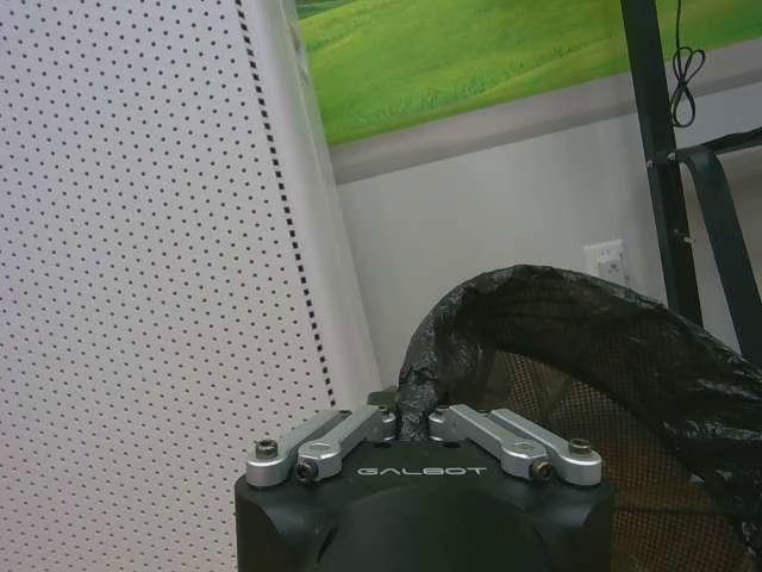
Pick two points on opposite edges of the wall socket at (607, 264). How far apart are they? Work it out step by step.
Actual size ≈ 8.1 cm
Edges: (585, 267), (624, 262)
Size in the image = √((624 − 585)² + (267 − 262)²) = 39 px
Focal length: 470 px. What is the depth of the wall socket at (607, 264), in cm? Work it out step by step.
Depth = focal length × actual size ÷ size in the image = 470 × 8.1 ÷ 39 = 97.6 cm
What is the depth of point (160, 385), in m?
0.578
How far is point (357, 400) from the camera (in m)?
0.596
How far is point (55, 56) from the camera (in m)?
0.542
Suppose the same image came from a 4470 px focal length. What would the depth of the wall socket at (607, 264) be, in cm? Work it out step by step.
Depth = focal length × actual size ÷ size in the image = 4470 × 8.1 ÷ 39 = 928.4 cm
